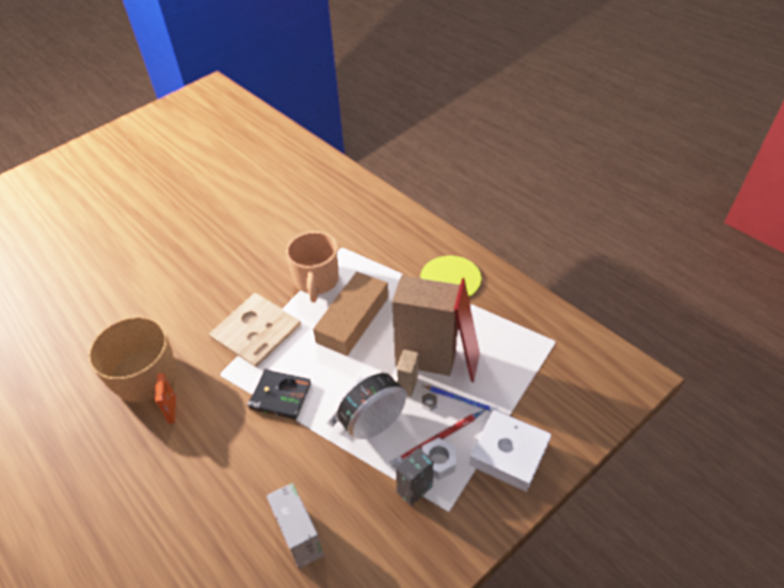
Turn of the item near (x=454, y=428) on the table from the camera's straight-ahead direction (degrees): 59 degrees
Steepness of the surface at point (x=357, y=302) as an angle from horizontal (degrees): 0 degrees
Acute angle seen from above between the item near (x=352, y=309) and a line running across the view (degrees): 62 degrees
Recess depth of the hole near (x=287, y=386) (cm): 1 centimeter
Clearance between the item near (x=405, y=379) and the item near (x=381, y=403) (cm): 1 centimeter
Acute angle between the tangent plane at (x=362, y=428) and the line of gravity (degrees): 0 degrees
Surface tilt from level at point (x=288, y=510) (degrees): 0 degrees
